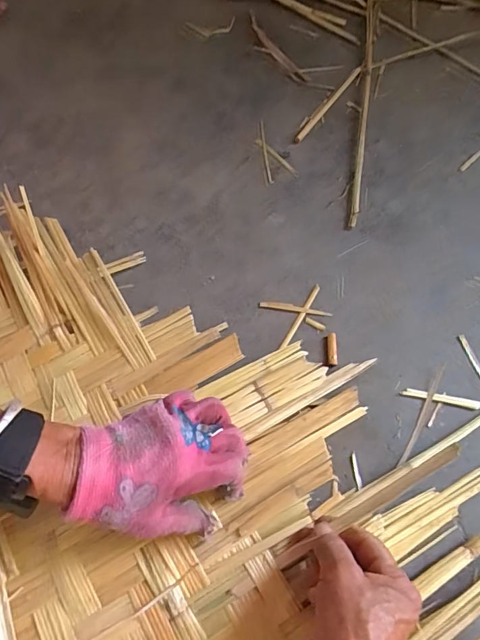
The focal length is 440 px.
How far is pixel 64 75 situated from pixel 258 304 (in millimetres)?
501

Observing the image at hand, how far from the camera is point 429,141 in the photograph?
567 mm

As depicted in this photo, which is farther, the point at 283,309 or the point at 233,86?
the point at 233,86

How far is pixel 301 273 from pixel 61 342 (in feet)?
0.83

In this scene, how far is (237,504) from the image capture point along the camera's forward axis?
1.148 feet

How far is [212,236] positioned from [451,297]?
0.27 metres

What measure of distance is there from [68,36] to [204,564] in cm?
75.6

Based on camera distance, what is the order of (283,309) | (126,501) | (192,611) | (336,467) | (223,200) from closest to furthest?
1. (126,501)
2. (192,611)
3. (336,467)
4. (283,309)
5. (223,200)

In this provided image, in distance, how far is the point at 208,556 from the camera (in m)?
0.33

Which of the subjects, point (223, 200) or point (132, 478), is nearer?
point (132, 478)

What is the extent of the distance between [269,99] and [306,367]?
38.7cm

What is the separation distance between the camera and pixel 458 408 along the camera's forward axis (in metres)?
0.41

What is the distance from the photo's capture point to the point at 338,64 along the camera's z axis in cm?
62.0

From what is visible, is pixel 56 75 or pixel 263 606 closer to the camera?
pixel 263 606

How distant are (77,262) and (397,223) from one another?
0.36m

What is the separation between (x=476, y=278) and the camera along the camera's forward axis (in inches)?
18.82

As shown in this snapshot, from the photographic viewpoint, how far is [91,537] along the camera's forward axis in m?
0.34

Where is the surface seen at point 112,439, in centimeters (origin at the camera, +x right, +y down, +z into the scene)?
(-8.9, 8.4, 30.4)

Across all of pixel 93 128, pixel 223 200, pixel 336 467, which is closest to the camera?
pixel 336 467

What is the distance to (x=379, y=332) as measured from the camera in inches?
17.54

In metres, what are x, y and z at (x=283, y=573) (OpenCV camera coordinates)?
(0.033, 0.194, 0.333)

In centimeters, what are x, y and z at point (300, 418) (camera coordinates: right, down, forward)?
(5.4, 8.9, 39.2)

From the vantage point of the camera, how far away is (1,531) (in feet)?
1.12
